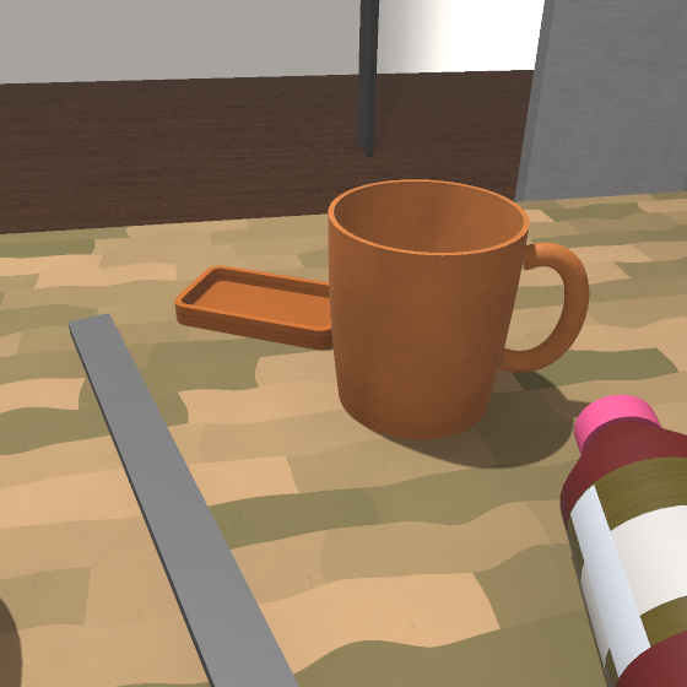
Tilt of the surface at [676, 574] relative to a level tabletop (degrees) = 29
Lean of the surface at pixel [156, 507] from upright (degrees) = 90
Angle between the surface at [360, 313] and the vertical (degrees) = 2
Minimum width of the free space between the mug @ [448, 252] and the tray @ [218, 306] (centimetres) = 1.8
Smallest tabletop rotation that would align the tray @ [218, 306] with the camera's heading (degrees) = 73
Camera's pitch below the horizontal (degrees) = 32
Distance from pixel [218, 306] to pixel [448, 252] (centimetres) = 13.4
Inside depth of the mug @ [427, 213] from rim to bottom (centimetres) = 8.5
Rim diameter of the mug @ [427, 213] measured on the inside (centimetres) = 7.6
